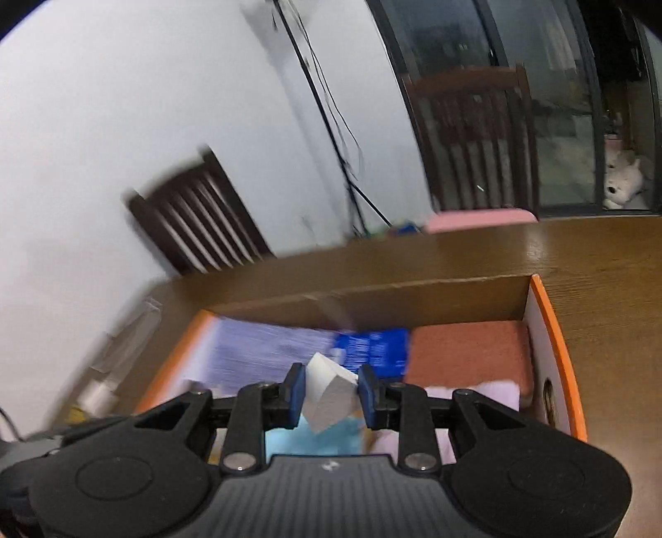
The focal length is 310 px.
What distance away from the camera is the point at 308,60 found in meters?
1.210

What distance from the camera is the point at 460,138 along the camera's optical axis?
0.875m

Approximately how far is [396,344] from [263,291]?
26.5cm

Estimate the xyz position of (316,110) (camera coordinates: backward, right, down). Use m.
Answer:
(-1.456, -0.088, -1.030)

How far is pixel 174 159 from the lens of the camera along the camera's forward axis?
2.630ft

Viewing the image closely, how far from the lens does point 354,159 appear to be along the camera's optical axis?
159.5 cm

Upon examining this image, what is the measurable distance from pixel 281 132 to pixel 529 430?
159.8 cm

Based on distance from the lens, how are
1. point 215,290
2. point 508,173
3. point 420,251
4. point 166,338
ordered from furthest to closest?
1. point 508,173
2. point 215,290
3. point 166,338
4. point 420,251

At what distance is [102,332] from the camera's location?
58.4 centimetres

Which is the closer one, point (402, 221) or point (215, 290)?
point (215, 290)

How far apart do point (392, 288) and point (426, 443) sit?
19.5 cm

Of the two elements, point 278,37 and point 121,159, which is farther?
point 278,37

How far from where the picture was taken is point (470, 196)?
95.1 cm

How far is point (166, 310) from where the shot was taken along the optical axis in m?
0.548

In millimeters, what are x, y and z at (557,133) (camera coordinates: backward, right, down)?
(-1330, 1410, -1036)

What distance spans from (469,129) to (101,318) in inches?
47.81

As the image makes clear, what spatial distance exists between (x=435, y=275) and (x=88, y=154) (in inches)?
32.54

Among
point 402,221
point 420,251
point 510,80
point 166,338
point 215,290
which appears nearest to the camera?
point 420,251

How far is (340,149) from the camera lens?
1.559m

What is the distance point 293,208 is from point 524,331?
136.8 centimetres

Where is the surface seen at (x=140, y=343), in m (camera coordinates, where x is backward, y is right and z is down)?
(-0.488, -0.356, 0.081)

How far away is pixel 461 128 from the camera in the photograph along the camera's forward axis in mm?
853

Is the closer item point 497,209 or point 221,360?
point 221,360
